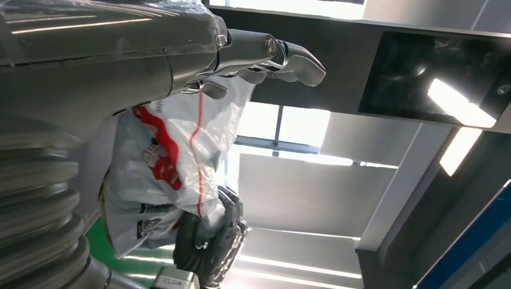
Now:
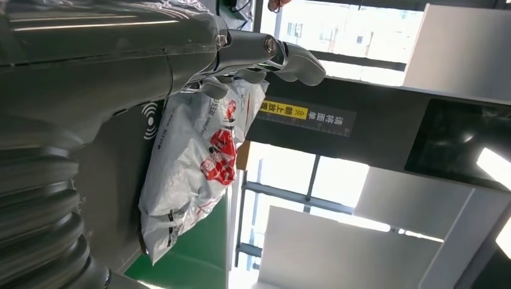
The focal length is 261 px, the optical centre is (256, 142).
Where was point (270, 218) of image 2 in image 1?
[242, 166]
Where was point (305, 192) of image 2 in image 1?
[272, 137]
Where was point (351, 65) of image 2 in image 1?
[309, 0]
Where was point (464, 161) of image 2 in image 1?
[415, 97]
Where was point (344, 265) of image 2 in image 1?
[313, 200]
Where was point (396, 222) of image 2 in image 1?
[357, 156]
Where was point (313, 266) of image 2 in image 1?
[285, 204]
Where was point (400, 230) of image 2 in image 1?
[361, 163]
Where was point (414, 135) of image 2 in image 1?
[368, 72]
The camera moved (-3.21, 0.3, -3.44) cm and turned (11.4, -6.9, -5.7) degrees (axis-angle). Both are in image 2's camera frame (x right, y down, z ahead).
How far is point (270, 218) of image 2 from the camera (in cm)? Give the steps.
Match in image 1: (242, 166)
Lens distortion: small
Corrected for the turn = (242, 166) rotated by (-11.4, 6.9, 5.7) degrees = (269, 220)
Parallax in y = 220 − 218 = 2 px, too small to triangulate
Depth ≈ 267.8 cm
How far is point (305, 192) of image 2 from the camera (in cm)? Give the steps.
Match in image 1: (272, 137)
Lens distortion: small
Corrected for the turn = (272, 137) rotated by (-11.4, 6.9, 5.7) degrees = (302, 193)
Parallax in x = 302 − 305 = -3 px, too small to triangulate
Depth ≈ 261.9 cm
